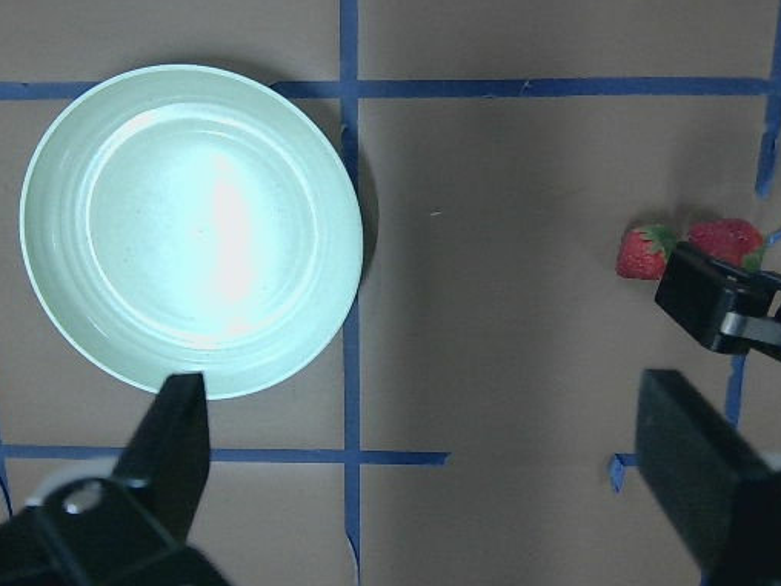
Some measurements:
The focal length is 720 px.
If the gripper sweeps from the far right of the camera view to the far left, does it pass the strawberry located at (x=644, y=248) after or before passing its current position? before
Is the strawberry located at (x=644, y=248)'s pixel x-coordinate less than half the image width? no
